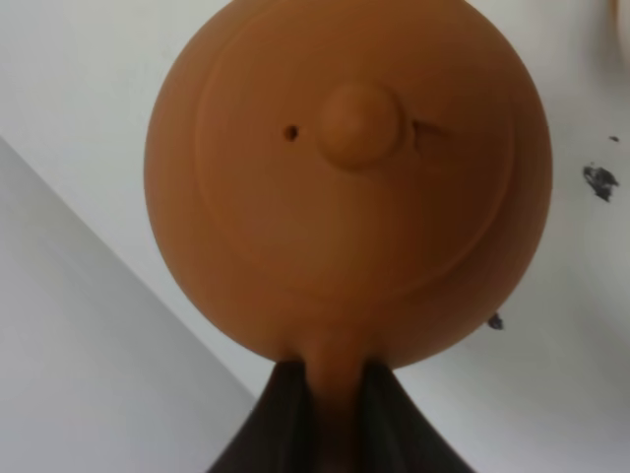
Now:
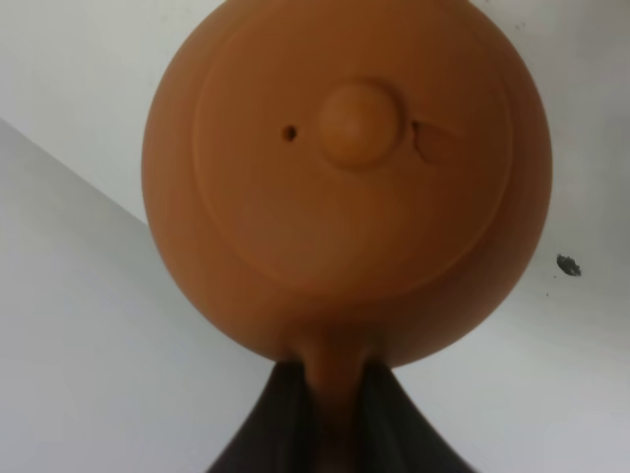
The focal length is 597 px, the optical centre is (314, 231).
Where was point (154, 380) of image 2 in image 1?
[43, 366]
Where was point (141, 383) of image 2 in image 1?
[28, 367]
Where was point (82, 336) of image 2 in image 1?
out of view
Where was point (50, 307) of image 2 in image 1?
out of view
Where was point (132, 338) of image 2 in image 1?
[29, 317]
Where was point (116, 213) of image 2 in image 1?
[39, 186]
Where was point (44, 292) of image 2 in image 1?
out of view
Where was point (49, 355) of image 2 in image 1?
out of view
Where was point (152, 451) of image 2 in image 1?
[26, 440]
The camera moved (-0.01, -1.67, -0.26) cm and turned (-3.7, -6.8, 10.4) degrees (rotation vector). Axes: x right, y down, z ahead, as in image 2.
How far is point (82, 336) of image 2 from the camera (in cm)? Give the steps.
Match in image 1: out of view, so can't triangulate
Depth by eye ≈ 45.2 cm
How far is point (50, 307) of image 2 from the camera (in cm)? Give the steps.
Match in image 1: out of view, so can't triangulate
Depth by eye ≈ 46.0 cm
